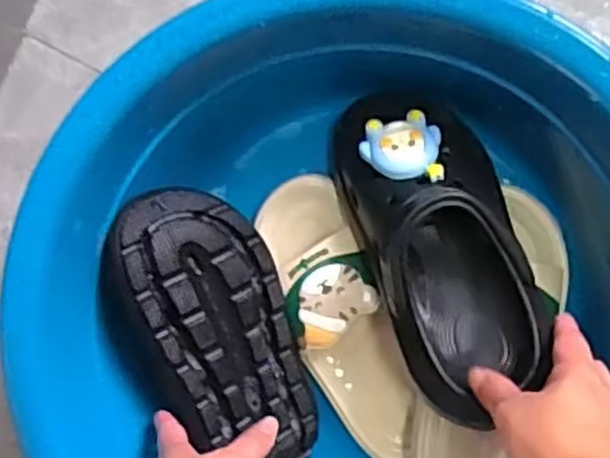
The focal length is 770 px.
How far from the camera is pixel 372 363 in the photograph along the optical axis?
616 millimetres

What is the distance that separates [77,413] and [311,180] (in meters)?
0.250

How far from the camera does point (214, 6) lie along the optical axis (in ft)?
1.510

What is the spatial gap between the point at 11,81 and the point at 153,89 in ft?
0.758

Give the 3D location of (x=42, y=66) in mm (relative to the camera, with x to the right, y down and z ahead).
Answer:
(-226, -140, 654)

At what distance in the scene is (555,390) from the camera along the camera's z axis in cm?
41.7

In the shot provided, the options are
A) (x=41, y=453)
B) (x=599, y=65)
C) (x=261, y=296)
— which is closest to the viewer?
(x=599, y=65)

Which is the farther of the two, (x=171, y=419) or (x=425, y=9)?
(x=171, y=419)

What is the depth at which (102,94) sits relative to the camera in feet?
1.571

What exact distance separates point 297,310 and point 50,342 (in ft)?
0.605

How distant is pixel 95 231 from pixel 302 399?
20.6 cm

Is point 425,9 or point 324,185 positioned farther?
point 324,185

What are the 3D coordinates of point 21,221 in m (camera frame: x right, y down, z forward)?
(-0.185, -0.005, 0.495)

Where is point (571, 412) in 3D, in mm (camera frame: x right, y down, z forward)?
(137, 95, 400)

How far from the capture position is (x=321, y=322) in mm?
581

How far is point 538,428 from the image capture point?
40.0 centimetres

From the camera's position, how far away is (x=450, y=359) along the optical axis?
0.516 m

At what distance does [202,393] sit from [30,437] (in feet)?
0.397

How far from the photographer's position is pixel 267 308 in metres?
0.577

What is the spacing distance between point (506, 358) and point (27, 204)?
0.330m

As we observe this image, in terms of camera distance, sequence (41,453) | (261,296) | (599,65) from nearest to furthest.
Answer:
(599,65), (41,453), (261,296)

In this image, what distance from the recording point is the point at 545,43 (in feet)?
1.497

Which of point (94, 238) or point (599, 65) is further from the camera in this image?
point (94, 238)
